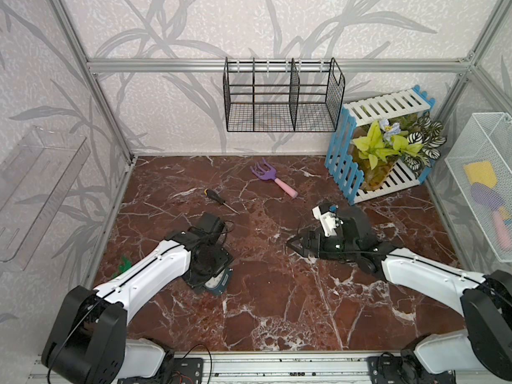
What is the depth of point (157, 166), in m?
1.200
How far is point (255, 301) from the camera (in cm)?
87.0
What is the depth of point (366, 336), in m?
0.813
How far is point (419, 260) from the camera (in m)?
0.580
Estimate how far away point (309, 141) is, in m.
1.231
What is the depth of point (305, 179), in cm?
115.5
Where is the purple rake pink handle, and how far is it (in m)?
(267, 172), 1.181 m
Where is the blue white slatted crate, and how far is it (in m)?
(342, 159), 1.053 m
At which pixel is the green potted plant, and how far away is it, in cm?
(412, 141), 89.9 cm
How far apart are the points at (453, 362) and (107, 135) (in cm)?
118.0
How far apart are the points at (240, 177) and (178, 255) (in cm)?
60.2
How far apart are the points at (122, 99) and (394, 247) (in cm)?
97.0
